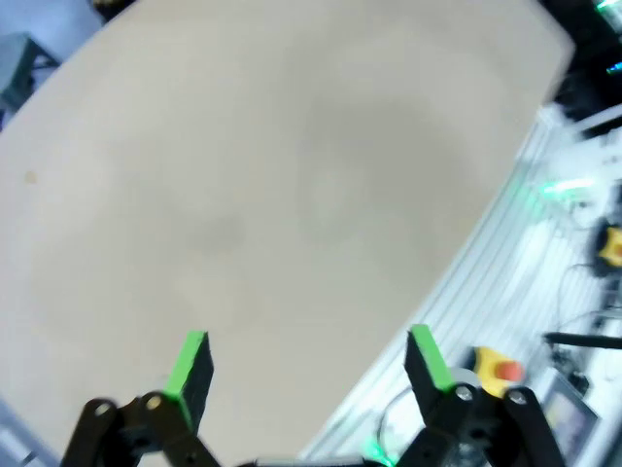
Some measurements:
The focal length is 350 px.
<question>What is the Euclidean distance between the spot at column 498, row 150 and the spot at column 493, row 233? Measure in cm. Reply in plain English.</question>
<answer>As the crow flies, the spot at column 498, row 150 to the spot at column 493, row 233 is 20.3 centimeters.</answer>
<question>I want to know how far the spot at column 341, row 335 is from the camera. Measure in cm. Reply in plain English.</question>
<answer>The z-distance from the camera to the spot at column 341, row 335 is 41.1 centimeters.</answer>
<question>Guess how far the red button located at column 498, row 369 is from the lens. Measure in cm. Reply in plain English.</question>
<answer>The red button located at column 498, row 369 has a depth from the camera of 52.6 centimeters.</answer>
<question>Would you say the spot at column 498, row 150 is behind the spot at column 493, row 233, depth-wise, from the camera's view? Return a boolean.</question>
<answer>false</answer>
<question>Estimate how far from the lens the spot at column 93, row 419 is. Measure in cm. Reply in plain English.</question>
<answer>Measured from the camera, the spot at column 93, row 419 is 8.0 centimeters away.</answer>
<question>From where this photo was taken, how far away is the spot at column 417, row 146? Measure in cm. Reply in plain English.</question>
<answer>From the viewpoint of this photo, the spot at column 417, row 146 is 45.4 centimeters away.</answer>
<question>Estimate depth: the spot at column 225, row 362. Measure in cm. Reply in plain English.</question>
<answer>Measured from the camera, the spot at column 225, row 362 is 38.0 centimeters away.</answer>
